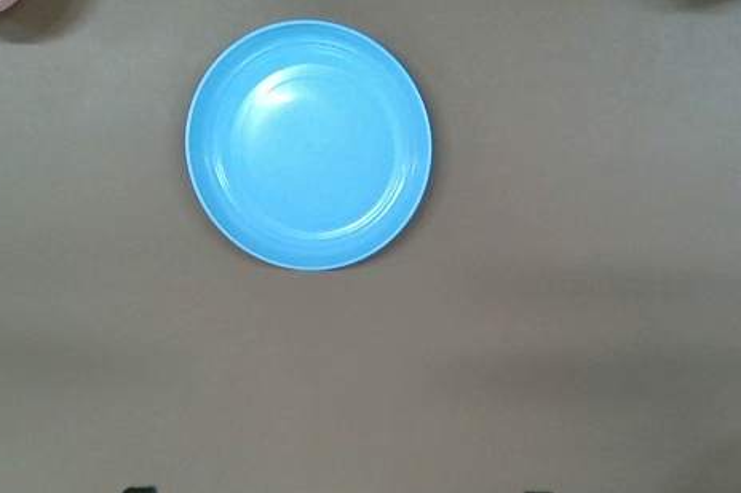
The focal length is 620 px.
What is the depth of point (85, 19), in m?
0.499
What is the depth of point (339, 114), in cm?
51.2
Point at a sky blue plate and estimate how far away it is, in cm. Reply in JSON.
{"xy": [307, 142], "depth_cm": 51.7}
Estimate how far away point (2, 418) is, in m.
0.576
